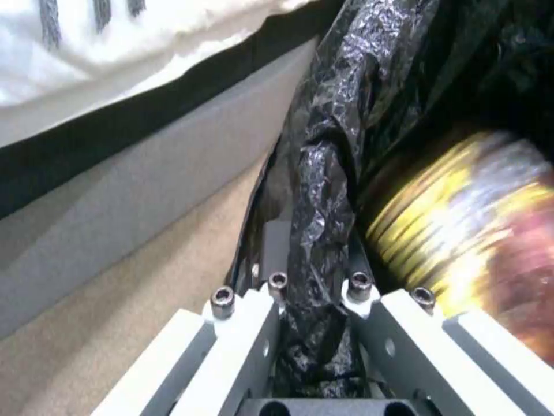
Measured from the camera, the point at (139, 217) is 52.4 centimeters away.
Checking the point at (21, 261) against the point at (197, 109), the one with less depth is the point at (21, 261).
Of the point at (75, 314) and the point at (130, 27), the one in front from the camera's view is the point at (130, 27).
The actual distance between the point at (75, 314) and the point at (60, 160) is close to 21.3 centimeters.
